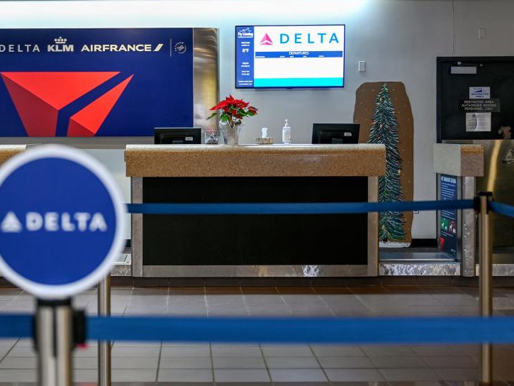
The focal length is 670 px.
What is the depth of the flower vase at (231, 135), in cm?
559.4
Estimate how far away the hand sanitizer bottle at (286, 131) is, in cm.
704.7
